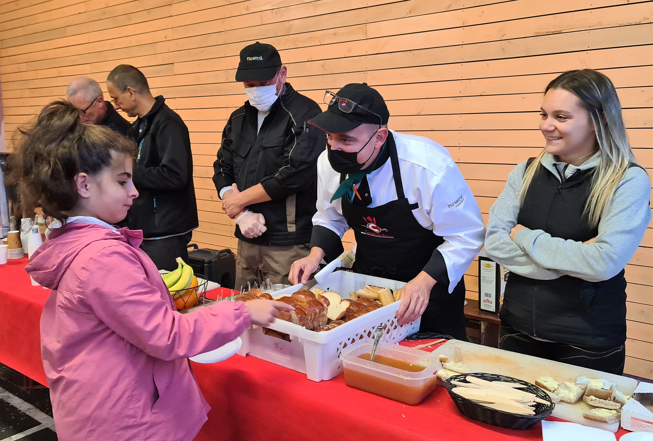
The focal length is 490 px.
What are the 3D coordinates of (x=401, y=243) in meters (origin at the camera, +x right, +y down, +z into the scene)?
(0.33, 0.10, 2.18)

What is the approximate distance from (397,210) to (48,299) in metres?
1.34

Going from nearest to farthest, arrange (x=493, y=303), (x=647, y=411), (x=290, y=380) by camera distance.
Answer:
(x=647, y=411), (x=290, y=380), (x=493, y=303)

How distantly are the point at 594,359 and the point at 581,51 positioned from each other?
225 cm

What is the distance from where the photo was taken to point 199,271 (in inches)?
187

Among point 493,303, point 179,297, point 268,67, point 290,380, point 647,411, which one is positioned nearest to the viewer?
point 647,411

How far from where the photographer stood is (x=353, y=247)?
3.09 m

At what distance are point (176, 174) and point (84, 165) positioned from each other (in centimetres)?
204

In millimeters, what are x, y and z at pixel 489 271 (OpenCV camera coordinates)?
(1174, 368, 3535)

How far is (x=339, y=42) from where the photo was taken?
4395 millimetres

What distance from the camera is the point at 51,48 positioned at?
725 centimetres

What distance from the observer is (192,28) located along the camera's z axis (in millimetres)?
5484

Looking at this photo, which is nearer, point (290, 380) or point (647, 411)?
point (647, 411)

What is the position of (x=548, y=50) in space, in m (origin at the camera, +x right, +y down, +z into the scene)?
(1.52, -1.16, 3.35)

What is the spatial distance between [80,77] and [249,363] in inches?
119

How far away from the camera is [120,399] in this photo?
1348mm

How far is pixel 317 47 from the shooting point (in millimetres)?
4551

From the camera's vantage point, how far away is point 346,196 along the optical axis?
2252 mm

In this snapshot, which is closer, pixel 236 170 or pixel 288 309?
pixel 288 309

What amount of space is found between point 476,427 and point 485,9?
3.16 m

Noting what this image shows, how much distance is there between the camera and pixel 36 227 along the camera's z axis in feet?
10.7

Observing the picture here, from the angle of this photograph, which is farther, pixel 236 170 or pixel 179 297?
pixel 236 170

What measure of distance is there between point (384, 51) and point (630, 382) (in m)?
3.30
